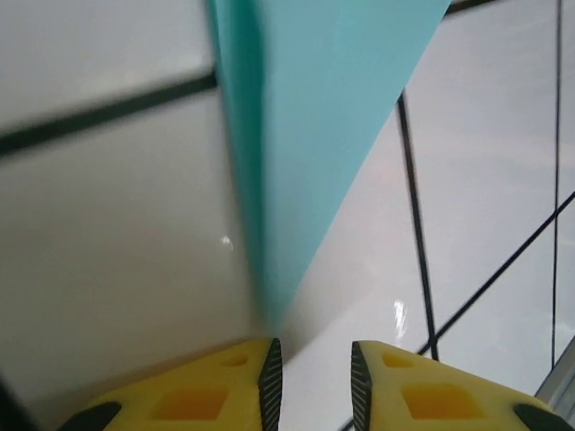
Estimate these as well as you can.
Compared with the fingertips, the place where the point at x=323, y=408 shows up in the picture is lower.
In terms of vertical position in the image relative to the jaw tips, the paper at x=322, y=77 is further up.
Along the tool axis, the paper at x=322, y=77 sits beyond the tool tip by 2.5 cm.
